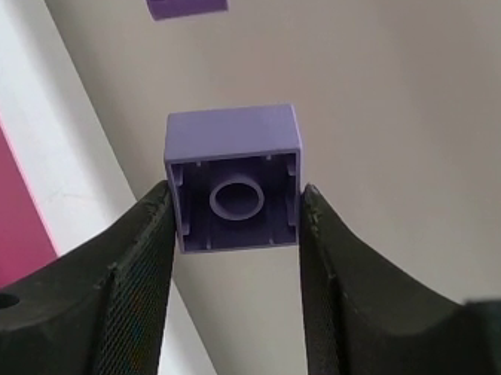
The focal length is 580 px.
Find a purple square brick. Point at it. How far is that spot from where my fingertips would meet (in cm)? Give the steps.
Where the fingertips would meet: pixel (235, 197), depth ≈ 14.9 cm
Purple square brick: pixel (232, 159), depth ≈ 13.8 cm
Ahead = object depth − fingertip depth = 13.8 − 14.9 = -1.1 cm
Right of the fingertips ≈ 0.0 cm
Down from the fingertips ≈ -1.0 cm
Total distance = √(ahead² + right² + down²) = √((-1.1)² + 0.0² + (-1.0)²) = 1.5 cm
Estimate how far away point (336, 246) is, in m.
0.101
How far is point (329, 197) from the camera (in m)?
0.566
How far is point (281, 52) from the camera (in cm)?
55.4
